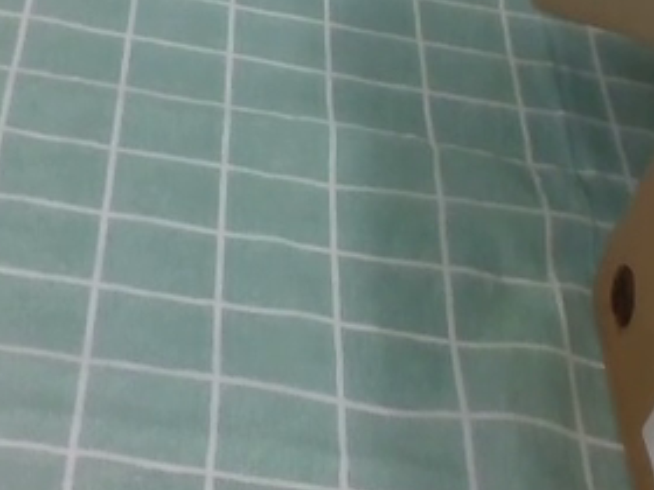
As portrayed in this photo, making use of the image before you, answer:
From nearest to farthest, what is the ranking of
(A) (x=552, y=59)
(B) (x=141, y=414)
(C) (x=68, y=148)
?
(B) (x=141, y=414), (C) (x=68, y=148), (A) (x=552, y=59)

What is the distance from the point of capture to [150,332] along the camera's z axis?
51.0 centimetres

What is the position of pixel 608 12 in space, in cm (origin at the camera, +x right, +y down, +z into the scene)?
(11.4, -9.4, 57.7)

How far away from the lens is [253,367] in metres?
0.510

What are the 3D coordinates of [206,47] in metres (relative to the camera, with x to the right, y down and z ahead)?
(-0.054, -0.090, 0.635)

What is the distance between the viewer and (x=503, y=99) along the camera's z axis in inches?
25.91

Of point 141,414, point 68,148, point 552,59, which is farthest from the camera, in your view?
point 552,59

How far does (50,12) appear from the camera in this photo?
627 mm

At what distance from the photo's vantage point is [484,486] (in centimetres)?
49.6

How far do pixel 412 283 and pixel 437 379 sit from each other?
4.7 centimetres

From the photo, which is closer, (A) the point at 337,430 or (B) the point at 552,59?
(A) the point at 337,430

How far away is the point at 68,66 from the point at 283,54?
0.101m

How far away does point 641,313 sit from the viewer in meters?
0.514

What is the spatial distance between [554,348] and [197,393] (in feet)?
0.474

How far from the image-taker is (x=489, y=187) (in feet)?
2.000

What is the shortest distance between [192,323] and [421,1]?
0.255m

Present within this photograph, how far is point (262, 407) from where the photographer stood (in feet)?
1.633

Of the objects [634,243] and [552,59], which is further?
[552,59]

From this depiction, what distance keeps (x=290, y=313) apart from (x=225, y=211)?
5.7cm

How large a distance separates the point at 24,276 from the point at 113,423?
72 millimetres

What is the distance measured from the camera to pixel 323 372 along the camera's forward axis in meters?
0.515

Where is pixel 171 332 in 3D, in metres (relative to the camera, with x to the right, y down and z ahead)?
(-0.056, 0.032, 0.512)
